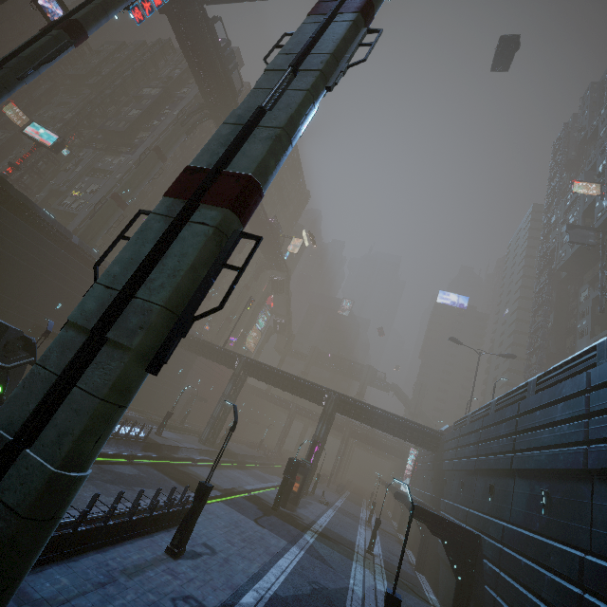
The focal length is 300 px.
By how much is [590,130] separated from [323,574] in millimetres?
76162

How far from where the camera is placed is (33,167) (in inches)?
1751

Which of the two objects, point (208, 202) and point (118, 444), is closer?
point (208, 202)

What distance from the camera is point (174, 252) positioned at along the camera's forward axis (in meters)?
6.34

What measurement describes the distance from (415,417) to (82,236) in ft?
252

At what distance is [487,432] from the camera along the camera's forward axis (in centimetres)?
1986

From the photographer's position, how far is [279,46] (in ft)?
35.4

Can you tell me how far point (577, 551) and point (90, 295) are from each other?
50.4ft

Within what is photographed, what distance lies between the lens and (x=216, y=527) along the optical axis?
1557cm

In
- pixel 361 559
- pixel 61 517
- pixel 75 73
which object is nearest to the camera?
pixel 61 517

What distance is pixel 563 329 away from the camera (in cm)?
4475

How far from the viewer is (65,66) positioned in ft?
223

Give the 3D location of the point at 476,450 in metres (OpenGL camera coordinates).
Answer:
(11.99, -10.21, -21.02)

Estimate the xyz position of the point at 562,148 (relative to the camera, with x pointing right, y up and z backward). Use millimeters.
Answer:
(52670, 31487, -61625)

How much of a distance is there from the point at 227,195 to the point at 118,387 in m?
4.45

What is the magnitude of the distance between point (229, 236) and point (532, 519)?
53.2 feet

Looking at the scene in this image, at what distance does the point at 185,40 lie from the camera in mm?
36656

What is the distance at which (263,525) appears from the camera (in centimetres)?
1906

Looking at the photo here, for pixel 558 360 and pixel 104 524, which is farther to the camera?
pixel 558 360

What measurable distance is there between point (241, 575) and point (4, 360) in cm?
1324

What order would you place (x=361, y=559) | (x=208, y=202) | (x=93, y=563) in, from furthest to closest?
1. (x=361, y=559)
2. (x=93, y=563)
3. (x=208, y=202)

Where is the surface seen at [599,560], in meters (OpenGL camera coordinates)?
(8.29, -7.17, -8.48)

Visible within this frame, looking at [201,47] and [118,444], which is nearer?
[118,444]
